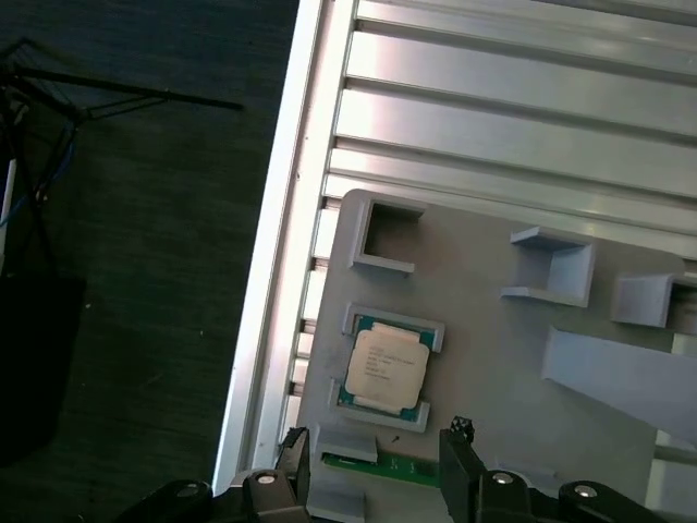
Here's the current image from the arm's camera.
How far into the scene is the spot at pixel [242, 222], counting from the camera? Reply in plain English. 44.2 inches from the camera.
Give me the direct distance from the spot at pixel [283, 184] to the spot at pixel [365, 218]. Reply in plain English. I'd say 2.9 inches.
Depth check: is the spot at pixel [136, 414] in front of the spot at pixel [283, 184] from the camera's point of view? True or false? False.
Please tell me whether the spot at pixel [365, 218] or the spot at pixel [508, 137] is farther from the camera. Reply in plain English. That's the spot at pixel [508, 137].
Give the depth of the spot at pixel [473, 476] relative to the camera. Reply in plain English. Estimated at 4.6 inches.
